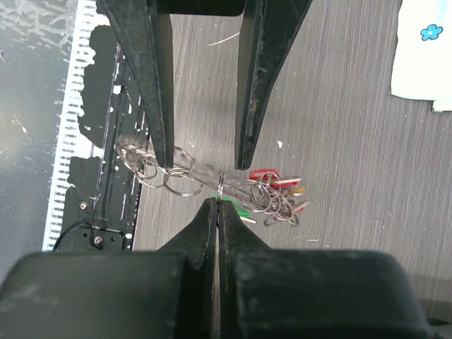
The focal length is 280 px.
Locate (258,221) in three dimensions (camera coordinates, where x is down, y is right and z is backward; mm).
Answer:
(73, 54, -415)

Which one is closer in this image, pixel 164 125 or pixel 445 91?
pixel 164 125

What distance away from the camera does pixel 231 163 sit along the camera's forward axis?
0.410m

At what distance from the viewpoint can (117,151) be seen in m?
0.404

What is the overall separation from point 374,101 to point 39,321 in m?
0.474

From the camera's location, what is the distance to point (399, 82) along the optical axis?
0.410 m

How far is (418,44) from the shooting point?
40.7cm

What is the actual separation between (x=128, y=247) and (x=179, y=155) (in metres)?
0.156

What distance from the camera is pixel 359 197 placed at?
0.418 meters

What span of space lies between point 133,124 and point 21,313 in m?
0.398

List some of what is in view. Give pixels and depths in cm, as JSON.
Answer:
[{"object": "keys", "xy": [274, 193], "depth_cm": 41.2}]

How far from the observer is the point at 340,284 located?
32mm

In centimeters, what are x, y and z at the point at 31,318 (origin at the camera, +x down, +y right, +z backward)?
(1.6, -2.1, -3.0)

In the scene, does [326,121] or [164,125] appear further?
[326,121]

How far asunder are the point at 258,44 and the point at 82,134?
0.375m

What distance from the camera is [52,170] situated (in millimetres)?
402

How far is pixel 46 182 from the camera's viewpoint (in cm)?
40.2
